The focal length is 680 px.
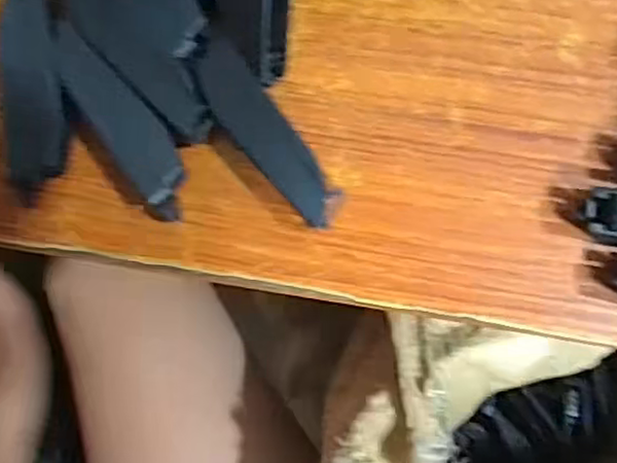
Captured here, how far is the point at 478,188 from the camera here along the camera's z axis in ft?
0.734

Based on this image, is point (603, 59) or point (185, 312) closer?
point (603, 59)

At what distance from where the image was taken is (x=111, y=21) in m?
0.215

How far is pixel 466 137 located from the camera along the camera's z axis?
226mm

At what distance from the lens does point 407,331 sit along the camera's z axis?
29.4 centimetres

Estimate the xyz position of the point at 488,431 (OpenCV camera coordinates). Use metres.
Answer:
(0.135, 0.151, 0.527)

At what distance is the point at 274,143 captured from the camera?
212mm

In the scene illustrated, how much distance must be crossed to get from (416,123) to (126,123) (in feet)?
0.312

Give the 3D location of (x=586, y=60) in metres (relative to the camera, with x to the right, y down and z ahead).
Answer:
(0.091, -0.056, 0.226)

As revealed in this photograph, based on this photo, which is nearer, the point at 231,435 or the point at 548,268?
the point at 548,268

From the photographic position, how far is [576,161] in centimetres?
22.6

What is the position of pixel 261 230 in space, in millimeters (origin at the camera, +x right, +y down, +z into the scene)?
(-16, 0, 226)

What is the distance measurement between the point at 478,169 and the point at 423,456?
0.124 metres

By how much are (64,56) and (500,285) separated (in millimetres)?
160

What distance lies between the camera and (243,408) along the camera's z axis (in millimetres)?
360

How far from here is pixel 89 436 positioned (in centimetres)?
36.2

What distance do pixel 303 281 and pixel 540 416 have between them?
1.191 ft

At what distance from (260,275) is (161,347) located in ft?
0.497

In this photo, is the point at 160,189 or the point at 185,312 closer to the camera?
the point at 160,189

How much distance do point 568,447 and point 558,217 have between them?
35.2cm

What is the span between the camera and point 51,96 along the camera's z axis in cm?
21.4
